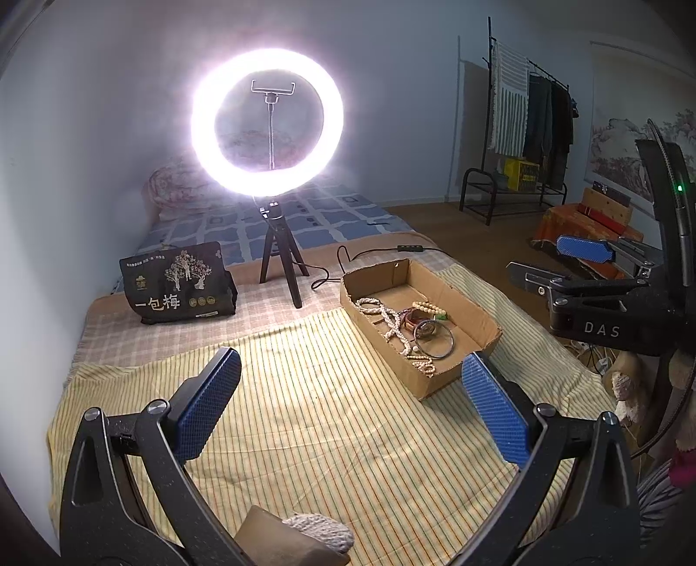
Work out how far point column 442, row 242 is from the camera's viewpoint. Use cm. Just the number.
153.4
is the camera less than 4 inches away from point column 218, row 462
no
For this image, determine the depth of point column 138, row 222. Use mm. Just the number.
846
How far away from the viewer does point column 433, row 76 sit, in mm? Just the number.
1575
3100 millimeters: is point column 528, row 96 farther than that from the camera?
no
